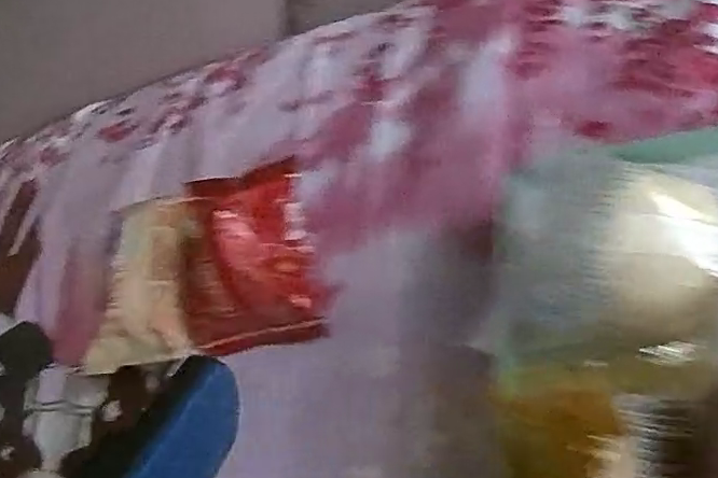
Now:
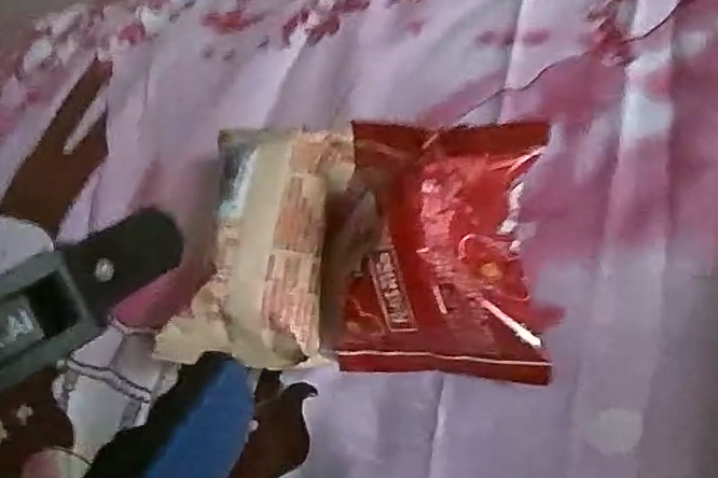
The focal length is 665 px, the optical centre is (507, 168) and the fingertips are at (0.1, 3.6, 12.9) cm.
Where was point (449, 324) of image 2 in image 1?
[256, 308]
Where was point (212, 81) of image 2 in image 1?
[108, 179]
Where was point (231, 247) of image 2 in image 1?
[119, 284]
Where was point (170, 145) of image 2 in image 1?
[84, 231]
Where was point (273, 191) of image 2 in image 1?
[143, 242]
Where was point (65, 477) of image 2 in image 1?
out of view
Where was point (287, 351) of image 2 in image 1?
[165, 349]
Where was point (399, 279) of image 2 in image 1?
[221, 283]
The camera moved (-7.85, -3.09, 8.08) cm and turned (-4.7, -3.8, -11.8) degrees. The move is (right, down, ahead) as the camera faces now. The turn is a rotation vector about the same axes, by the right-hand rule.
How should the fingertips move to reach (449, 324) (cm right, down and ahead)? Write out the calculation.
Match in image 1: (256, 308)
Lens distortion: too large to triangulate
Depth by eye: about 18.9 cm
Right of the camera: about -1.7 cm
Down from the camera: about 4.6 cm
Offset = (right, down, depth) - fingertips = (-1.7, 4.6, 18.9) - (0.1, 3.6, 12.9) = (-1.8, 1.0, 6.0) cm
Between the fingers? no
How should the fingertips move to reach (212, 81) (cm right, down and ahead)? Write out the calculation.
Match in image 1: (108, 179)
Lens distortion: too large to triangulate
Depth by eye: about 30.5 cm
Right of the camera: about -14.7 cm
Down from the camera: about -4.3 cm
Offset = (right, down, depth) - fingertips = (-14.7, -4.3, 30.5) - (0.1, 3.6, 12.9) = (-14.8, -7.9, 17.6) cm
Between the fingers? no
